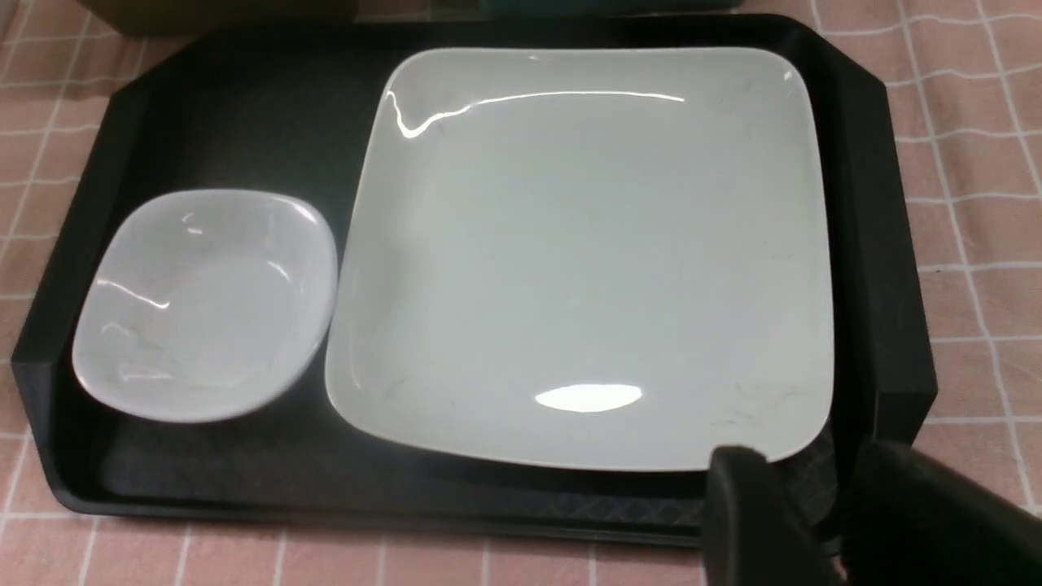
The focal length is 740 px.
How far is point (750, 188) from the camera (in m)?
0.392
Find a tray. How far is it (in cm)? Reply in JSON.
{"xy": [244, 116], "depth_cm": 45.2}
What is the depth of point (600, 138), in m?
0.413
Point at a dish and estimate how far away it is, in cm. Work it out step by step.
Position in the image: (584, 312)
Endpoints: (343, 260), (828, 259)
Size in pixels = sqrt((828 - 343)^2 + (260 - 259)^2) = 485 px
Physical size ≈ 24.0 cm
Distance from the camera = focal length * physical size / size in pixels = 740 * 24.0 / 485 = 36.6 cm
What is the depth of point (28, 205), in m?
0.441
